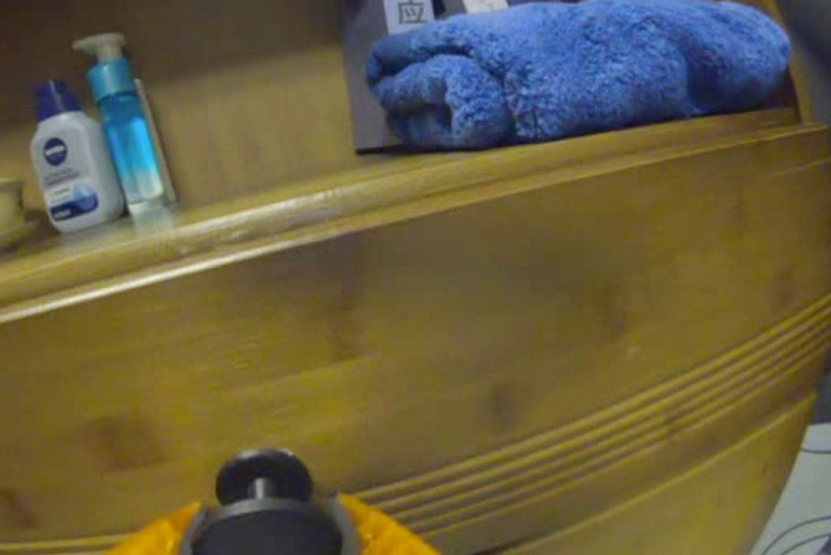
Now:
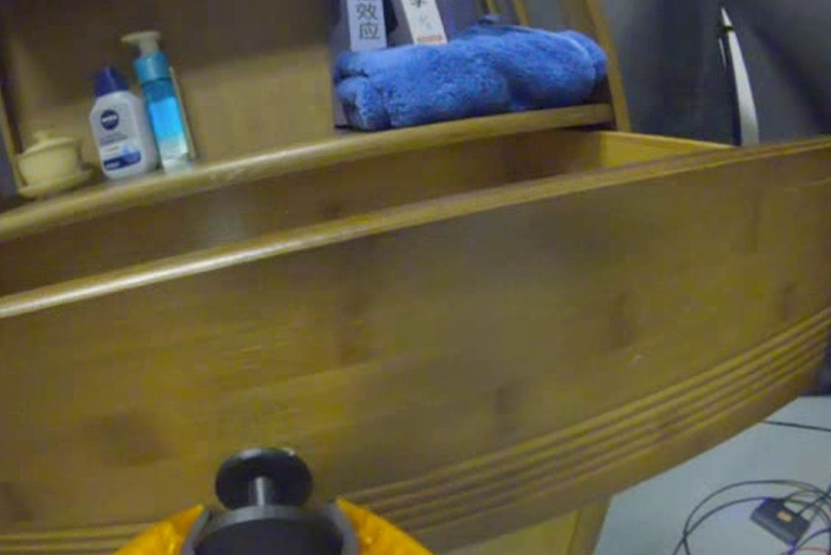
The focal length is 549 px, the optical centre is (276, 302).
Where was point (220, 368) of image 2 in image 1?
moved
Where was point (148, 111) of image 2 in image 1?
[107, 138]
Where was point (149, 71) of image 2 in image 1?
[108, 83]
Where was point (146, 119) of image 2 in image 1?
[105, 149]
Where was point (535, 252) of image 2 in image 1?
moved
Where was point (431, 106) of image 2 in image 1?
[590, 101]
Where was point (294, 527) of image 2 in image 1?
on the gripper
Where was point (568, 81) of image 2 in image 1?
[764, 69]
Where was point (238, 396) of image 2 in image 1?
moved
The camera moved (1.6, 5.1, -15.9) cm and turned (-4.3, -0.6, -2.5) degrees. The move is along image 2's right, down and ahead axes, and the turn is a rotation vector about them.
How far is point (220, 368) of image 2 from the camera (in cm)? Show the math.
Match in image 1: it moved, so can't triangulate
Estimated depth ≈ 14.3 cm
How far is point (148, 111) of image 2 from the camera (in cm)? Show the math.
Match in image 1: (107, 138)
Lens distortion: too large to triangulate
Estimated depth ≈ 56.3 cm
